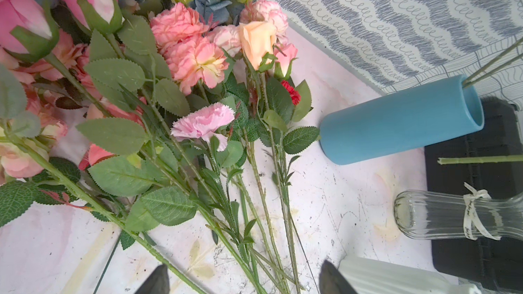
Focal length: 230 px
The forward distance from the fingertips along the tool axis to the blue vase located at (399,122) is 0.249 meters.
The lateral correction needed for the blue vase located at (399,122) is to the right.
